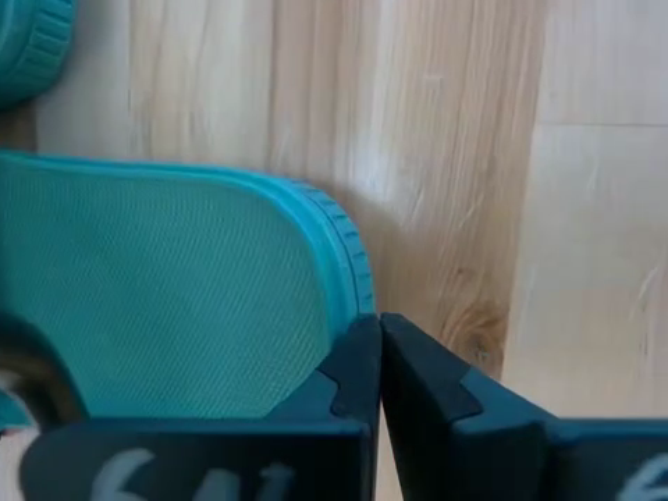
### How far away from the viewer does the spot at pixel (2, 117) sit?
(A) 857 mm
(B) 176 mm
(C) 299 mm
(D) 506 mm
(B)

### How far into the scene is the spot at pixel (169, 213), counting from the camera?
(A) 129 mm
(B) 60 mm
(A)

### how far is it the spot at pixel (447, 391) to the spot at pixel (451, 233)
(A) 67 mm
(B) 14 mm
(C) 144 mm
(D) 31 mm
(A)

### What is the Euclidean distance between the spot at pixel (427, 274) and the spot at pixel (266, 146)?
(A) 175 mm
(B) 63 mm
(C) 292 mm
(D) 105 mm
(B)

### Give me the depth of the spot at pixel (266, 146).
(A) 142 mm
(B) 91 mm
(A)

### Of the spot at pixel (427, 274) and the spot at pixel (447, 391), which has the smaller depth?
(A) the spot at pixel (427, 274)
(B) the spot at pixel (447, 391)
(B)

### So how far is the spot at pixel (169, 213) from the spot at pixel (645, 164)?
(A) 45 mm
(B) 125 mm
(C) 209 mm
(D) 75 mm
(B)

